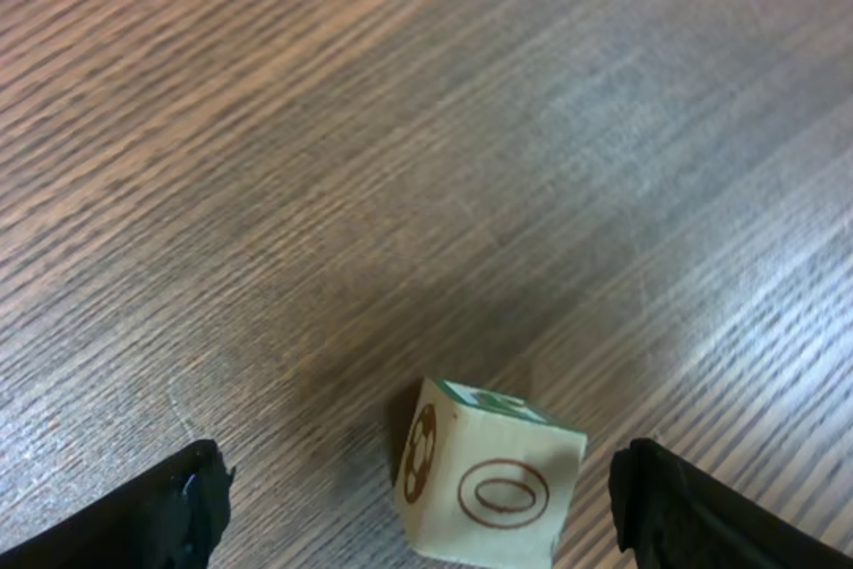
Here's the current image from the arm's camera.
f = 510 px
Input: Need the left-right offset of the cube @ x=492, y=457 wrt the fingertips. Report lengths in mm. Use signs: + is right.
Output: 14
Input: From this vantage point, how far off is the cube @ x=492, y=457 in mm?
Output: 99
